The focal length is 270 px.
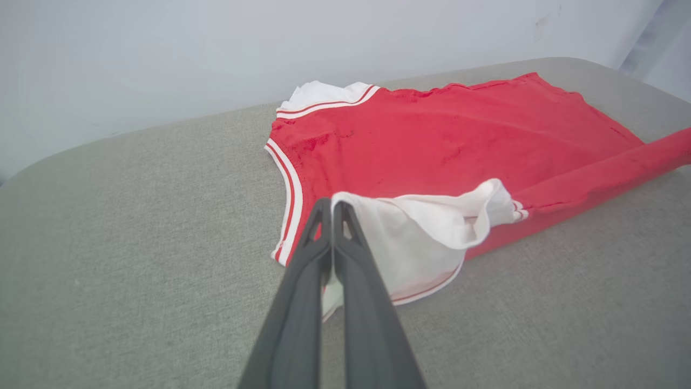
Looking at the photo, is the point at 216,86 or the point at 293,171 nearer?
the point at 293,171

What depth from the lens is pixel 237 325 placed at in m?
0.19

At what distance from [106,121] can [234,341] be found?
0.62 metres

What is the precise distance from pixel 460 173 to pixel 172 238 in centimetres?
28.9

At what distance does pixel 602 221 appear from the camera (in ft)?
0.79

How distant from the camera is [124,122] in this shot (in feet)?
1.83

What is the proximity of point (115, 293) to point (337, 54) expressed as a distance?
56.6cm

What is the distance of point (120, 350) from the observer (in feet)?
0.57

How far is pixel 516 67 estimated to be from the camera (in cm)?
49.5

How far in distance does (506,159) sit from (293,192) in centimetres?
23.6

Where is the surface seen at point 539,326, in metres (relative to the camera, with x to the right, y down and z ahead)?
(0.141, 0.103, 0.186)

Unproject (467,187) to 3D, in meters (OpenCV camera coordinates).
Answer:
(0.121, 0.001, 0.262)

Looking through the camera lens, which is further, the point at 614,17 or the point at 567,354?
the point at 614,17

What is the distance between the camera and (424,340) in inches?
7.14

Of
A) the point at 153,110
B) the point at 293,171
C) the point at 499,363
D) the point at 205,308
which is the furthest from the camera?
the point at 153,110

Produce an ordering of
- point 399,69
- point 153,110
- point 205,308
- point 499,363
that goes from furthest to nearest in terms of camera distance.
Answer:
point 399,69, point 153,110, point 205,308, point 499,363

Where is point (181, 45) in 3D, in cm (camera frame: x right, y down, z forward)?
(-31.4, -27.0, 49.1)

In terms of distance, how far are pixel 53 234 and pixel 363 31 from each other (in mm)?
603

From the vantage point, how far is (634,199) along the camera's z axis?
259mm

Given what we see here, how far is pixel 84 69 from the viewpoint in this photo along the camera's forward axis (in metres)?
0.47

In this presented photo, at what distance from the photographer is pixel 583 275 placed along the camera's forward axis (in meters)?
0.21

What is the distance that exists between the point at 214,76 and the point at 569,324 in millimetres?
660

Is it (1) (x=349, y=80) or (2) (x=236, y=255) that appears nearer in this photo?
(2) (x=236, y=255)
